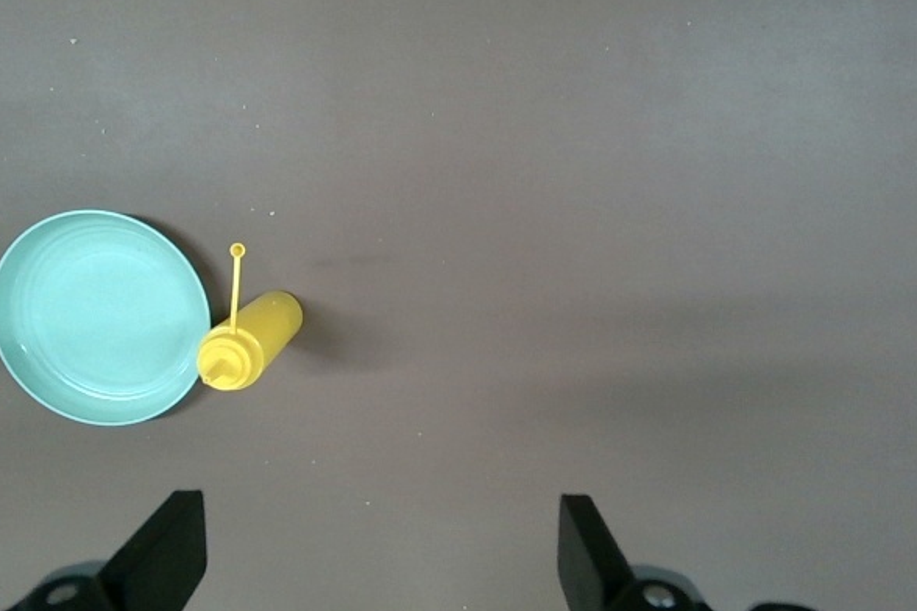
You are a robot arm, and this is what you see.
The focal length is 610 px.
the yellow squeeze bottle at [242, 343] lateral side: left
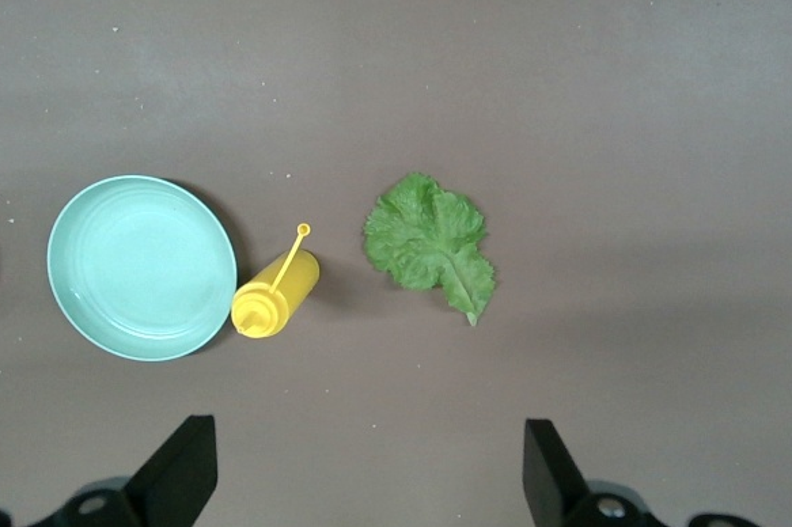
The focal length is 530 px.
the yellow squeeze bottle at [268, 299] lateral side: left
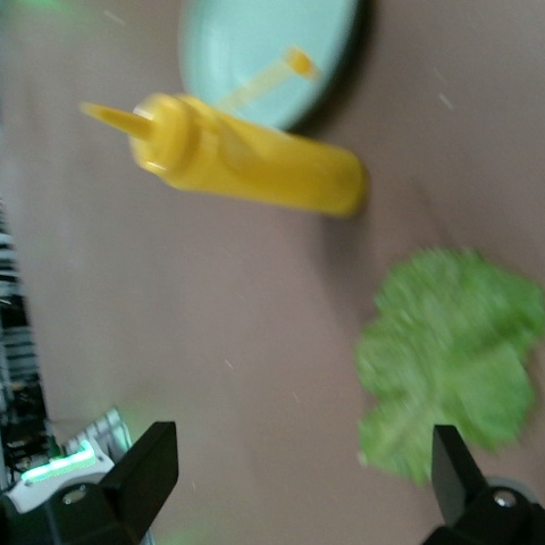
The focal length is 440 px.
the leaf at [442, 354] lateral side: right
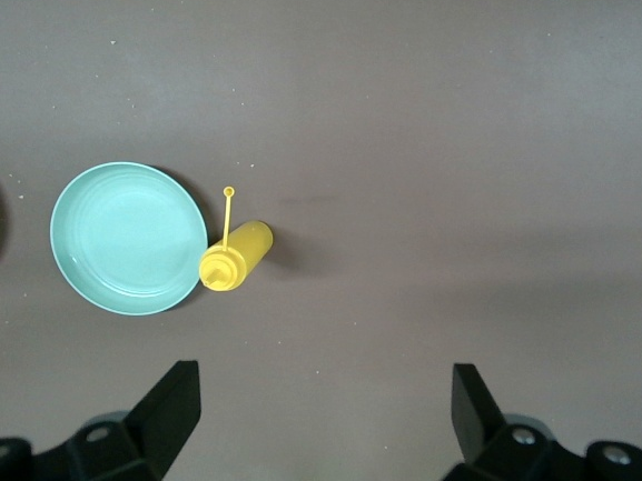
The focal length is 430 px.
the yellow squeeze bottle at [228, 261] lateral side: left
